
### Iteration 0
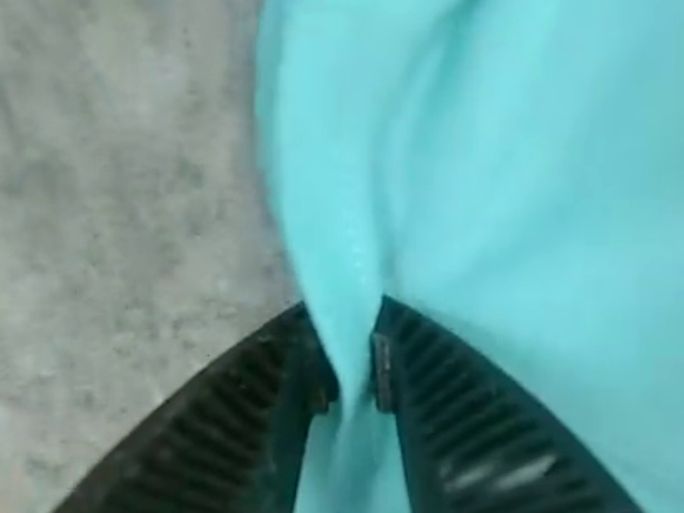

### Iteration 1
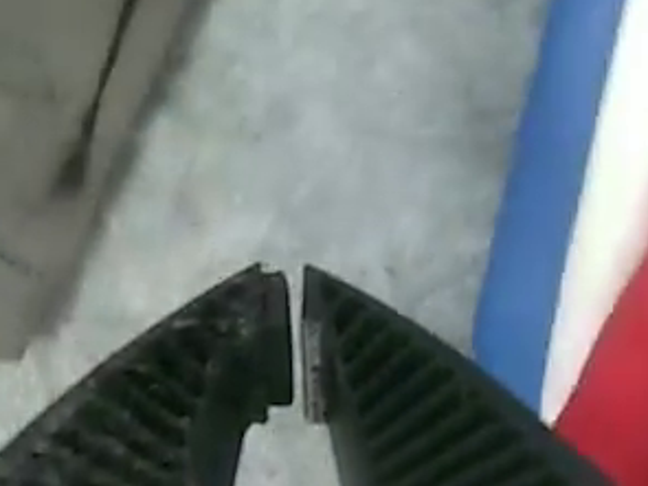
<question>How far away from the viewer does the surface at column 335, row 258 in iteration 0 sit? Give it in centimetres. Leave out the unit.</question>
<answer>11.7</answer>
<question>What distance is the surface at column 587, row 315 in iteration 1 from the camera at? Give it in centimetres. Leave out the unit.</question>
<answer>12.4</answer>
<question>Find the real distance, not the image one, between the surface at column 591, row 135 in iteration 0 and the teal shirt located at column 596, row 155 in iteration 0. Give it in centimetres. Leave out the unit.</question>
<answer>0.3</answer>
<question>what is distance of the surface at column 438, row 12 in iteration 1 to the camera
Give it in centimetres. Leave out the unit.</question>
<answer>14.3</answer>
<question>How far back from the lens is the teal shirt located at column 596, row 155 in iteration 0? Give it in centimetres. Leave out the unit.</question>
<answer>11.2</answer>
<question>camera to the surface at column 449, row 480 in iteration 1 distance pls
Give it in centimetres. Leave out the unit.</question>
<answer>9.7</answer>
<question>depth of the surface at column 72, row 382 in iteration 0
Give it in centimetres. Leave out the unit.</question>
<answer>13.4</answer>
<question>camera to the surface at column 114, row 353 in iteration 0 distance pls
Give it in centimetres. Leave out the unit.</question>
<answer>13.0</answer>
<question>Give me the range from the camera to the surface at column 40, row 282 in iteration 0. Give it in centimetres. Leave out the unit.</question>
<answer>12.4</answer>
